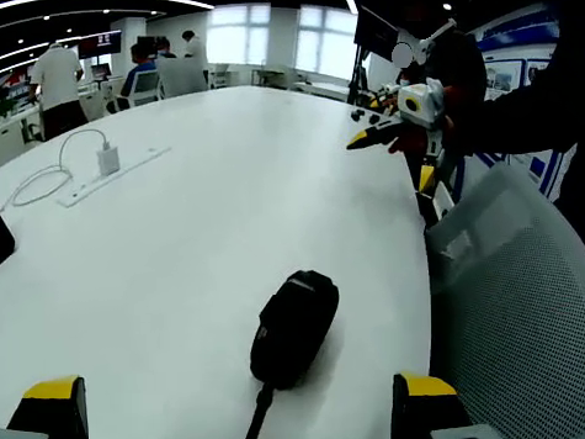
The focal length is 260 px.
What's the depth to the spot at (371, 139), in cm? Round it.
45 centimeters
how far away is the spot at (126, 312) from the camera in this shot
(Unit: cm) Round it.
21 centimeters
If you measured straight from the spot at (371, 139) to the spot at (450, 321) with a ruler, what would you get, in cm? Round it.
32 centimeters
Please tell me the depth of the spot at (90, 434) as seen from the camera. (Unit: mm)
104 millimeters
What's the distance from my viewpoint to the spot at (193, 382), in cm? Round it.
17 centimeters
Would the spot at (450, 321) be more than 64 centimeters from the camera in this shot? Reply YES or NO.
NO
